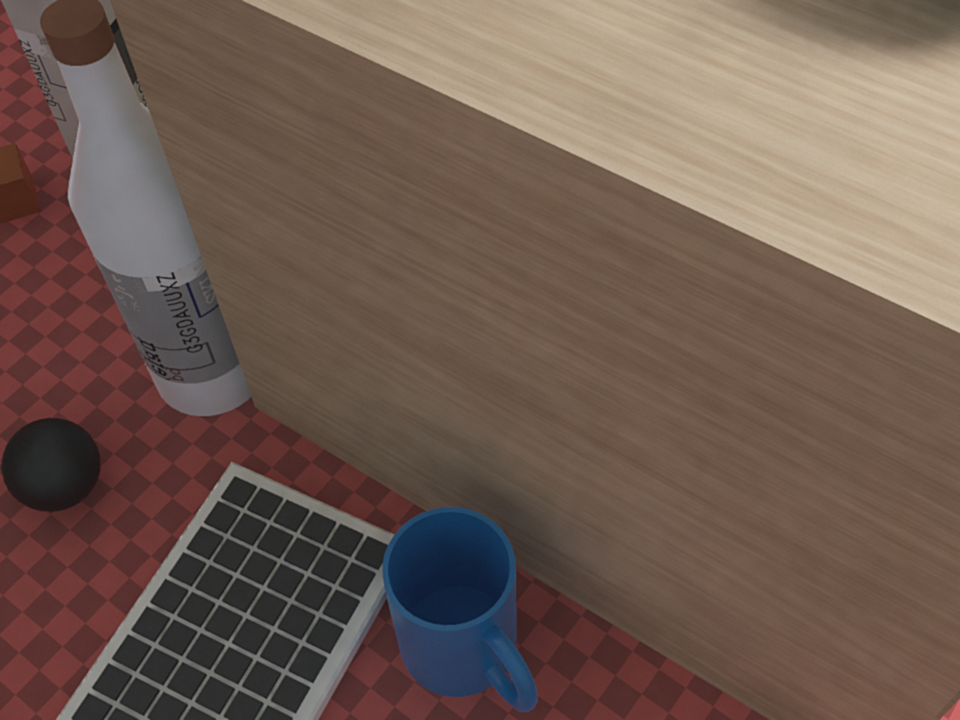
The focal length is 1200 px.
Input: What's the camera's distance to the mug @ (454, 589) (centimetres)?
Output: 71.5 cm
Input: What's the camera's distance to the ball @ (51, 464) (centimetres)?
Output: 71.4 cm
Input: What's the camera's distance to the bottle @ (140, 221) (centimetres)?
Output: 63.4 cm
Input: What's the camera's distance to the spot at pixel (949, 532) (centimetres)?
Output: 44.0 cm
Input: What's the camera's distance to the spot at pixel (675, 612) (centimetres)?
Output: 63.8 cm
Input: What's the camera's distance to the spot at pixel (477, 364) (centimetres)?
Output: 56.3 cm
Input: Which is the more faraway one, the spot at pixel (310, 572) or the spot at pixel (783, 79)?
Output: The spot at pixel (310, 572)
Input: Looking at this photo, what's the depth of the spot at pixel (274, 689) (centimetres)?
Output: 67.4 cm
